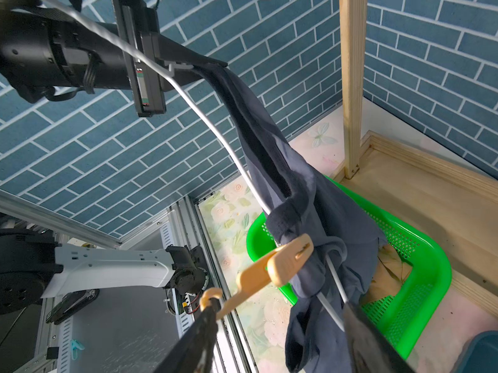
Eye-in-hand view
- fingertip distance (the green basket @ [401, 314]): 44.7 centimeters
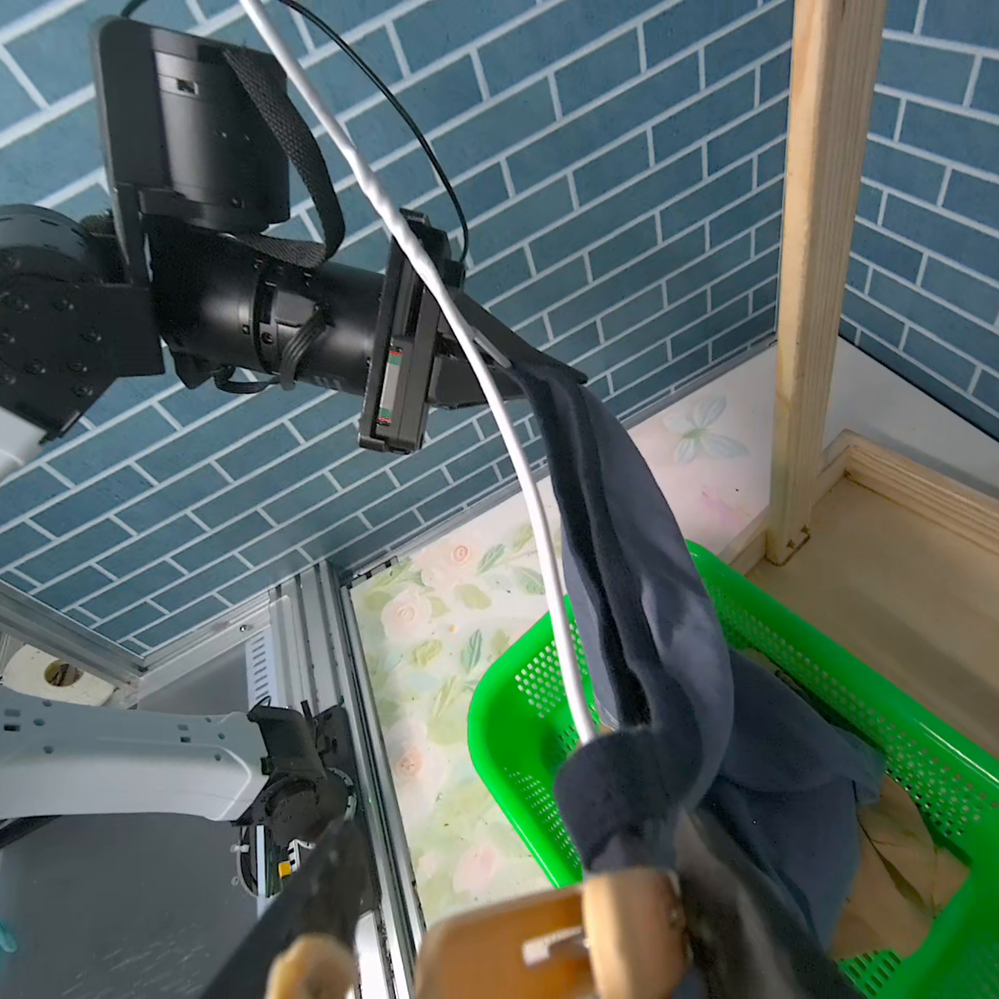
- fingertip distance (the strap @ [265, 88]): 24.6 centimeters
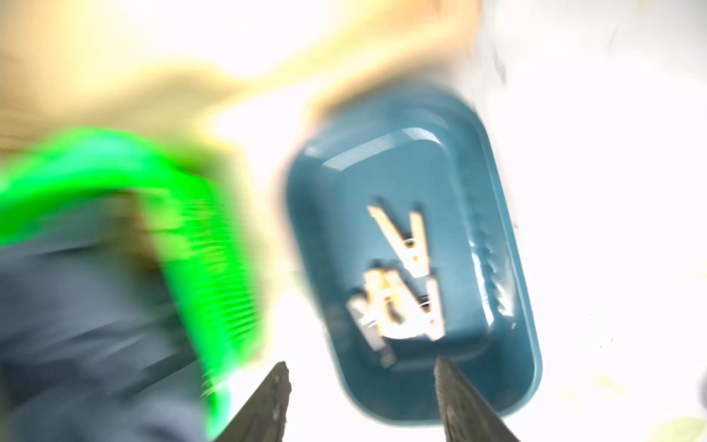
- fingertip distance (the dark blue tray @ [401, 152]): 20.4 centimeters
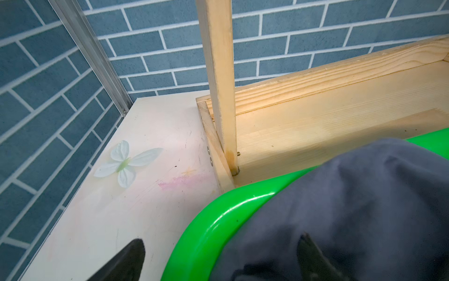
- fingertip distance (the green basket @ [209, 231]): 1.2 centimeters
